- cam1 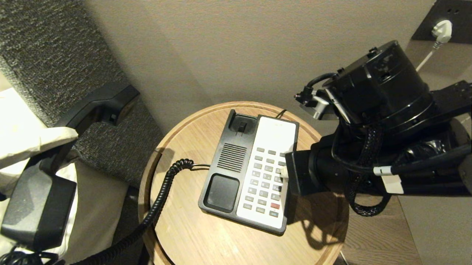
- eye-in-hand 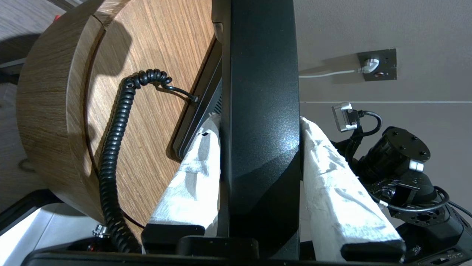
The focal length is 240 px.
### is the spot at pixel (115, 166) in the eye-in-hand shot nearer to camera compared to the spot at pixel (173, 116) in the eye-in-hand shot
Yes

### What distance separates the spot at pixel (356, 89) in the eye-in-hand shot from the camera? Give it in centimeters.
Approx. 89.3 cm

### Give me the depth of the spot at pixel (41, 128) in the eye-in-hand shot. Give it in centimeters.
Approx. 25.6 cm

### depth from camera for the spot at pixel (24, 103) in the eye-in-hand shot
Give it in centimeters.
Approx. 27.8 cm

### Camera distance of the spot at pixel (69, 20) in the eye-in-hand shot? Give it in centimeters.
Approx. 26.4 cm

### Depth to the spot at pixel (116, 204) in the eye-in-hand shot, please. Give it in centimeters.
Approx. 23.8 cm

